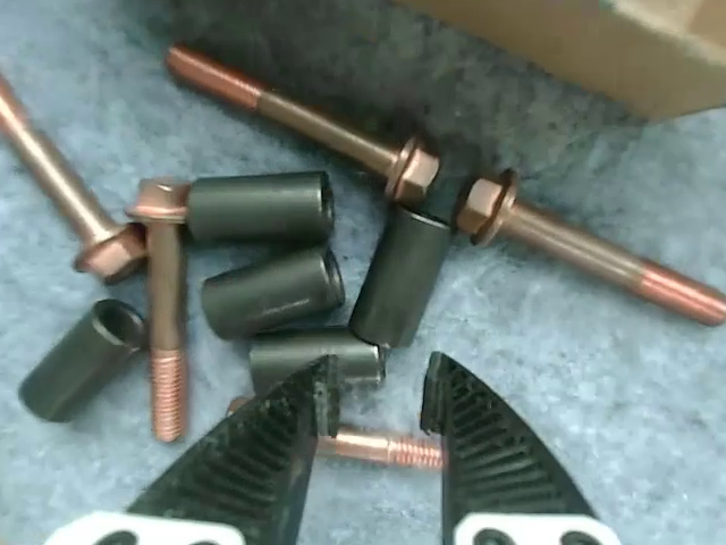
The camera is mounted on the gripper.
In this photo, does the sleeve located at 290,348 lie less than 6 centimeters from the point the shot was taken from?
no
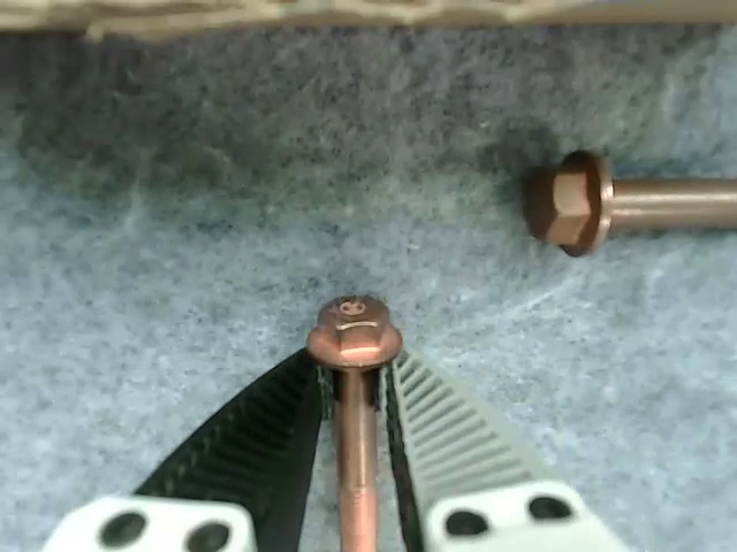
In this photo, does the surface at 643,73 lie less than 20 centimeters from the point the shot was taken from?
yes
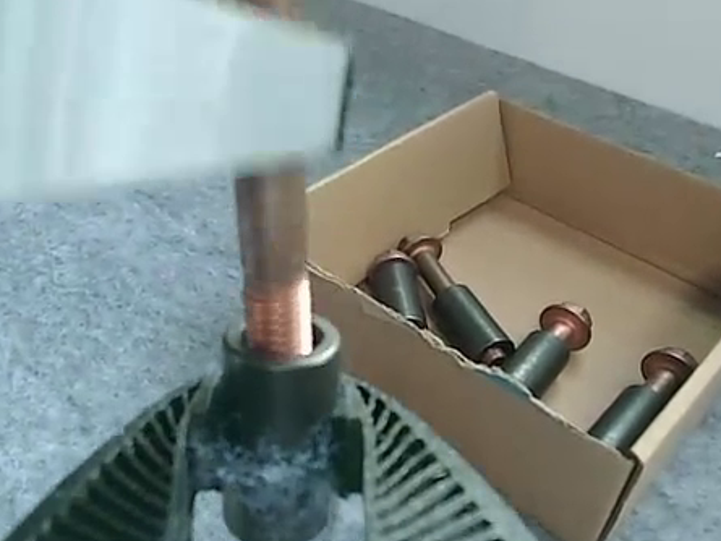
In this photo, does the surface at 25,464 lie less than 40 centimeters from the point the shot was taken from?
yes
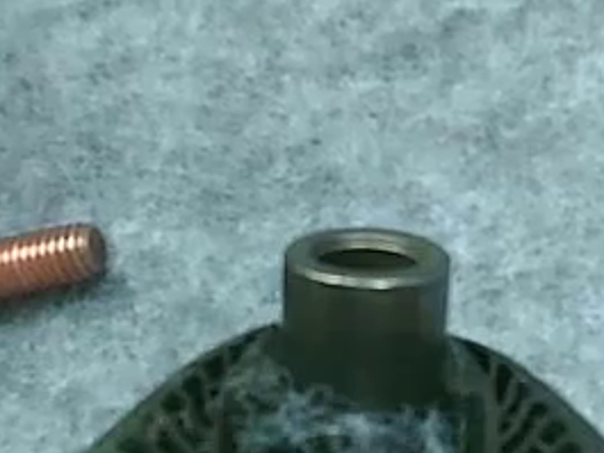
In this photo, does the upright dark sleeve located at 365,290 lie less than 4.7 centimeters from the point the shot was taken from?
no
